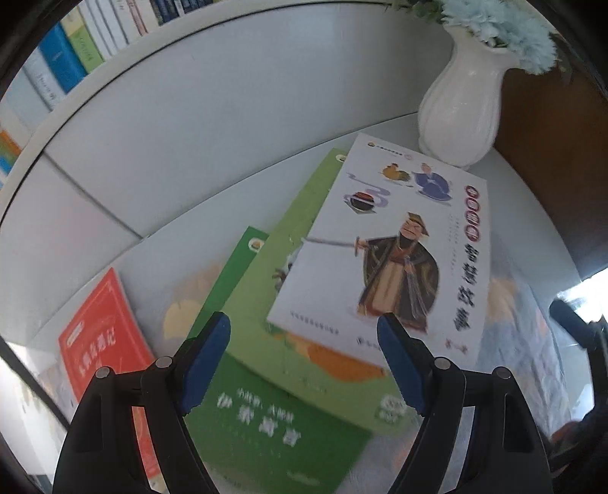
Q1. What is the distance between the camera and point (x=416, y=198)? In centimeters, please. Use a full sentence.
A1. Relative to the camera, point (x=416, y=198) sits at a depth of 20.7 cm.

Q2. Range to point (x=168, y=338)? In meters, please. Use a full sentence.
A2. In this image, the depth of point (x=168, y=338) is roughly 0.192 m.

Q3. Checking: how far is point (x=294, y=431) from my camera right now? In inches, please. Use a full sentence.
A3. The camera sees point (x=294, y=431) at a depth of 5.7 in.

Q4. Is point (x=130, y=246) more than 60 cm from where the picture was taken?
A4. no

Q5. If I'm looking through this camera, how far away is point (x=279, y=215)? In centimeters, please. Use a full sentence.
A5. The z-distance from the camera to point (x=279, y=215) is 22.8 cm.

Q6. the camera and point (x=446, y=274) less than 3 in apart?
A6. no

